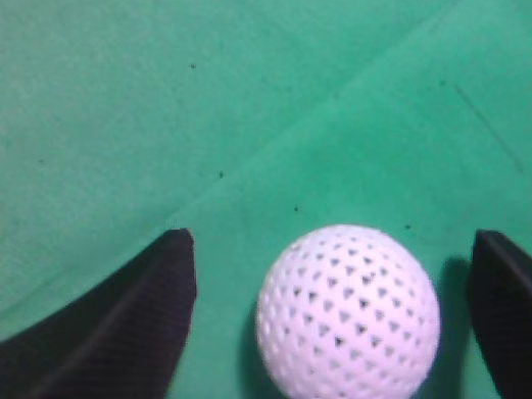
gap fingertips the ball:
26 mm
